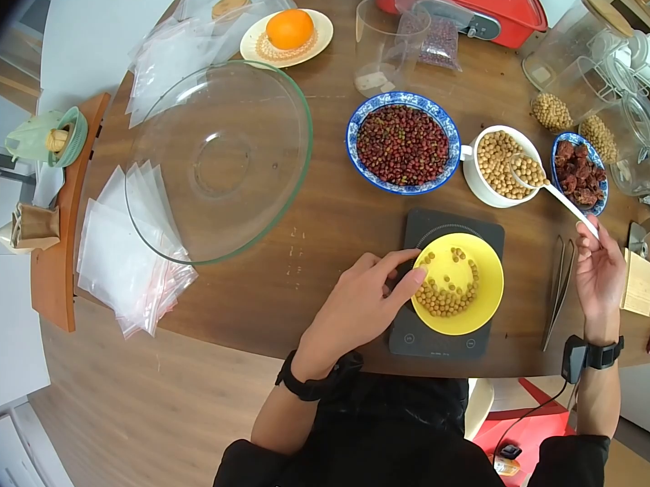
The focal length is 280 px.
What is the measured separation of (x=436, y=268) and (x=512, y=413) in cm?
58.4

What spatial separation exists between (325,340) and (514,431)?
0.833 m

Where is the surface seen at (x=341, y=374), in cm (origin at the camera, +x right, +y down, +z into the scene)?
(1.6, 15.3, 30.2)

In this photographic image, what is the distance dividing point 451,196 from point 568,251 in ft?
0.737

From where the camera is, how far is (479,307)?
0.306 m

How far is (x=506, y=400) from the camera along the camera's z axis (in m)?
0.972

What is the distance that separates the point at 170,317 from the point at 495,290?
1.525 feet

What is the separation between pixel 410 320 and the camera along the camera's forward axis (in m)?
0.332

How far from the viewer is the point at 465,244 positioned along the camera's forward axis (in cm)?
32.4

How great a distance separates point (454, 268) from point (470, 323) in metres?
0.074

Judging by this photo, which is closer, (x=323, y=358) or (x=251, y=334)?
(x=323, y=358)

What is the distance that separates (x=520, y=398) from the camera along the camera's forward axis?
3.119 feet

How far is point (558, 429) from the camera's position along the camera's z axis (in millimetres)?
518

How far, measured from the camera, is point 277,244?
1.221 feet

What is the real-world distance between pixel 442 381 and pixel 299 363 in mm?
283

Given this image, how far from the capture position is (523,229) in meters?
0.338

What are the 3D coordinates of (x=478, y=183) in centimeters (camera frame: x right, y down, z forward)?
(19.3, -8.1, 31.5)

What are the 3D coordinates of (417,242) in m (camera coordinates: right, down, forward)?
(0.115, -0.002, 0.338)

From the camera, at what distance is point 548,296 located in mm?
334

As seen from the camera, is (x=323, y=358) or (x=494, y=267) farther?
(x=494, y=267)
